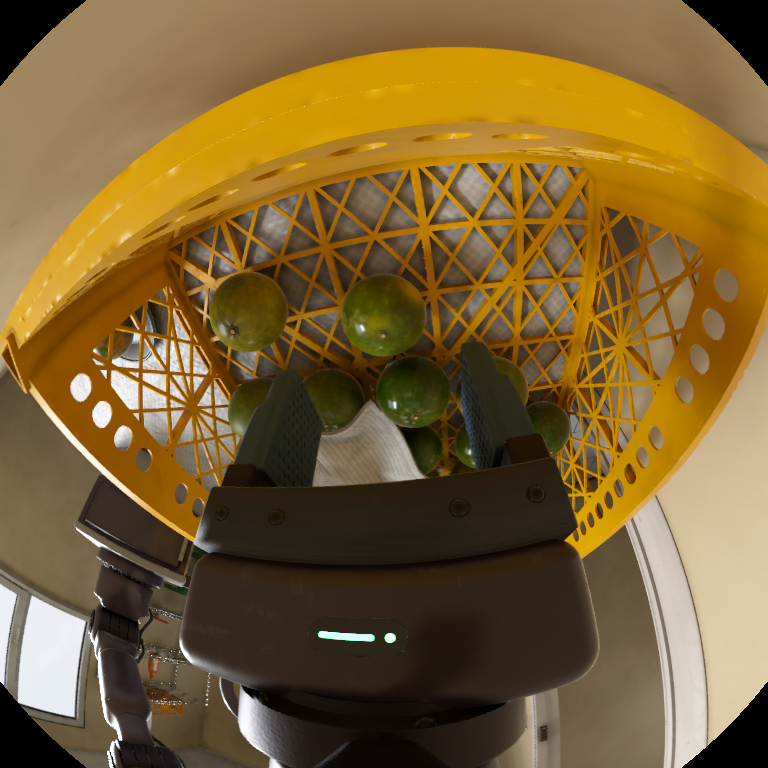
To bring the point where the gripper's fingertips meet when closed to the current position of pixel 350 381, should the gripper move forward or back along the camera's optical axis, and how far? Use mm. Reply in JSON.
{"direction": "forward", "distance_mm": 92}

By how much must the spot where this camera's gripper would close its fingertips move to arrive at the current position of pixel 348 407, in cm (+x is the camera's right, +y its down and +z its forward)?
(-2.6, 1.6, 8.5)

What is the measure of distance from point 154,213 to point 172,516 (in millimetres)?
201

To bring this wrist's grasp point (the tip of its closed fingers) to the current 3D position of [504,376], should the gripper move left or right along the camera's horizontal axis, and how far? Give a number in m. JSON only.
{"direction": "right", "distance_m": 0.042}

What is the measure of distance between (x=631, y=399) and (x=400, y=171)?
219mm

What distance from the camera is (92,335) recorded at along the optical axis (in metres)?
0.110

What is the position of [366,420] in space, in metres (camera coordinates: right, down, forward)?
(-0.014, 0.030, 0.238)

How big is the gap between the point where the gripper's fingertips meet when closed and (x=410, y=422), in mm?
88

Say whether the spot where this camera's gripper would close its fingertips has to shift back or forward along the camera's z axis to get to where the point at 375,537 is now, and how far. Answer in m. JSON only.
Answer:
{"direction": "back", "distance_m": 0.075}

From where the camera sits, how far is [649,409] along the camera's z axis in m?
0.134

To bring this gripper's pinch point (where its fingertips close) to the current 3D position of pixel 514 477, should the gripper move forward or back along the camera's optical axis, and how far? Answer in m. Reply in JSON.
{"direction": "back", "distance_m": 0.071}

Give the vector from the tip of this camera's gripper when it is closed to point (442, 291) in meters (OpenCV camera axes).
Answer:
(0.042, -0.068, 0.068)

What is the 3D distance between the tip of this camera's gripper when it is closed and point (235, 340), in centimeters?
10.6

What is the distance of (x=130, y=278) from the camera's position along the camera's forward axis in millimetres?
136

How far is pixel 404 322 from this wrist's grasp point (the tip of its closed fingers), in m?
0.052

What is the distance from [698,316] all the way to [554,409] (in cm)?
16.8

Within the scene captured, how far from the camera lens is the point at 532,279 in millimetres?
190

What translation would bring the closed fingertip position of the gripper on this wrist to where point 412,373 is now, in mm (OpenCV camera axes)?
(20, -9, 72)

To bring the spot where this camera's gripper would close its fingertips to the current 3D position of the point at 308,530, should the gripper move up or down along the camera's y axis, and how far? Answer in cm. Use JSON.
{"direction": "down", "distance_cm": 3.2}

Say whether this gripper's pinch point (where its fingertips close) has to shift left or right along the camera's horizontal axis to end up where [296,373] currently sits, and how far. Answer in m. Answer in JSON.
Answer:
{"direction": "left", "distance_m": 0.038}
